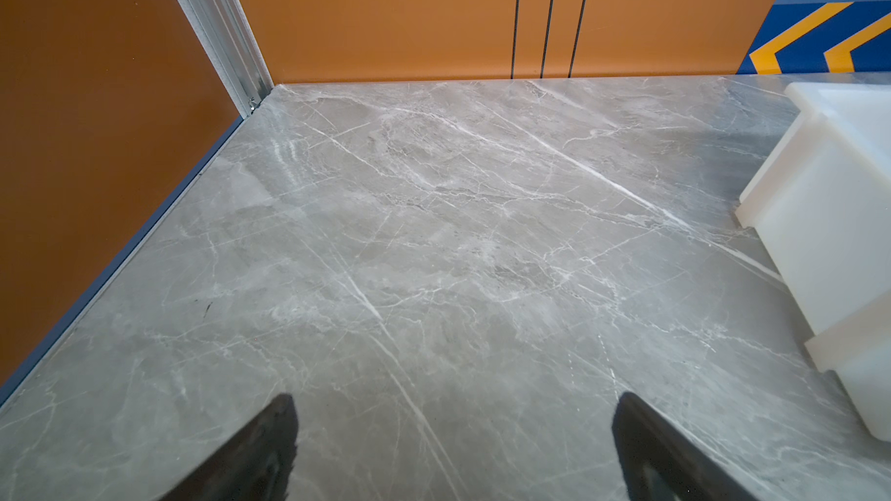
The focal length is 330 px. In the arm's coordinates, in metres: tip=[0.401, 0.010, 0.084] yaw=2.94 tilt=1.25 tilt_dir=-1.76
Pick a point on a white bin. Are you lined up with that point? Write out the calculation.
White bin: pixel (838, 202)
Spot straight below the gripper: (463, 470)
Error right in the image: about 0.185 m
Error up in the image: about 0.088 m
Image right, in the arm's axes = (cos(yaw), sin(yaw)) = (cos(2.94), sin(2.94)) = (-0.980, 0.200)
Image up, in the arm's axes = (-sin(yaw), cos(yaw)) = (-0.200, -0.980)
Move = error right * image right + error up * image up = 0.185 * (-0.980, 0.200) + 0.088 * (-0.200, -0.980) = (-0.199, -0.049) m
New position = tip + move = (0.401, 0.010) + (-0.199, -0.049) = (0.202, -0.039) m
Length of the move = sqrt((-0.199)^2 + (-0.049)^2) = 0.205 m
Lined up (within 0.02 m)? 0.205 >= 0.02, so no
